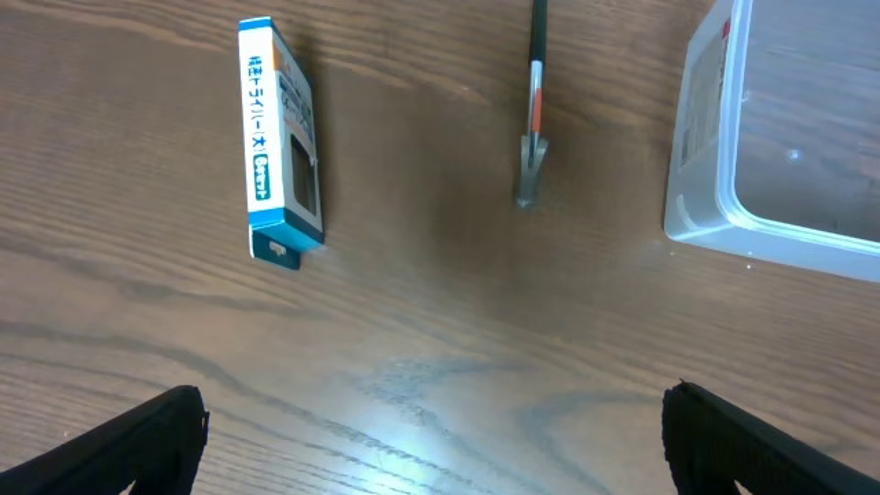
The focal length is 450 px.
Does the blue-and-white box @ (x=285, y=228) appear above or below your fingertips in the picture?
above
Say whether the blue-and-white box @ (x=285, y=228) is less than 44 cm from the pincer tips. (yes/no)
yes
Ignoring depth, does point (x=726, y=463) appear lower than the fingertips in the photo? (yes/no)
yes
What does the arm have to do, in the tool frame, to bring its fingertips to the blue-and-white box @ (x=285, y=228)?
left 9.1 cm / down 3.2 cm / forward 16.6 cm
